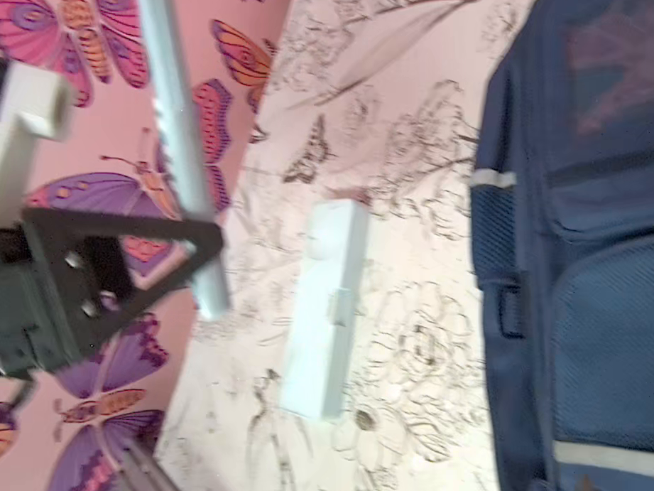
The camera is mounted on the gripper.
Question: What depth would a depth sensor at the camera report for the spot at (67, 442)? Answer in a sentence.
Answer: From the look of it, the spot at (67, 442) is 68.6cm from the camera.

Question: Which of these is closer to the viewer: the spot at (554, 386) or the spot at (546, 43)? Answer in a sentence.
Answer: Between the spot at (554, 386) and the spot at (546, 43), the one that comes first in depth is the spot at (554, 386).

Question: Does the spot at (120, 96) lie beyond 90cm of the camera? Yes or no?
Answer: no

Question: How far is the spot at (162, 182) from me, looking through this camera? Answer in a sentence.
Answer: In this image, the depth of the spot at (162, 182) is roughly 69.2cm.

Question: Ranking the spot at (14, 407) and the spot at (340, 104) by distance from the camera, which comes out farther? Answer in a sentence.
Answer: Of the spot at (14, 407) and the spot at (340, 104), the one with the larger depth is the spot at (14, 407).

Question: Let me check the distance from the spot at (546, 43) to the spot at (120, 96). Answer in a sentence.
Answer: The straight-line distance between the spot at (546, 43) and the spot at (120, 96) is 52.0cm.

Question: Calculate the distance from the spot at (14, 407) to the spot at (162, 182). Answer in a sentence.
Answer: A straight line from the spot at (14, 407) to the spot at (162, 182) would be 29.5cm long.

